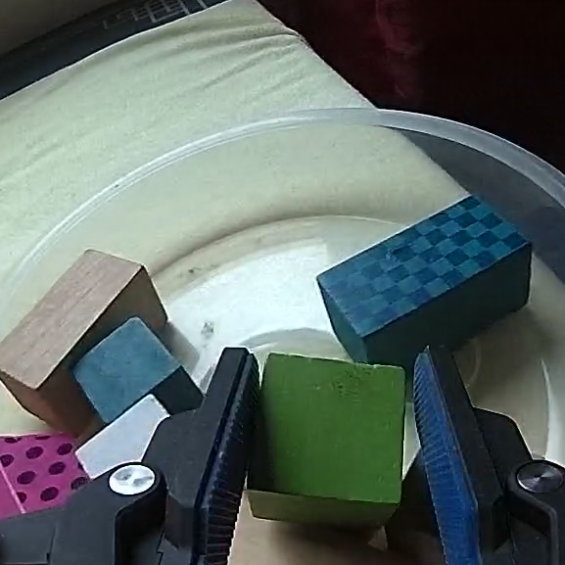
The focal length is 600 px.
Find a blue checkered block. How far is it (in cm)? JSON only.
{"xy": [425, 279], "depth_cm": 17.0}
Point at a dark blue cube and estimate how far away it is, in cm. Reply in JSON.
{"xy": [131, 367], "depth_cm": 16.9}
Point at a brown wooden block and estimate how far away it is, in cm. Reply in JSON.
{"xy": [72, 333], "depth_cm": 17.7}
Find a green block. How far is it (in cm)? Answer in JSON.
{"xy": [332, 426], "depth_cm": 10.4}
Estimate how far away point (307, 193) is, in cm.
25.5
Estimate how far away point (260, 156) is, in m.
0.262
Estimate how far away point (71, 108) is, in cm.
36.1
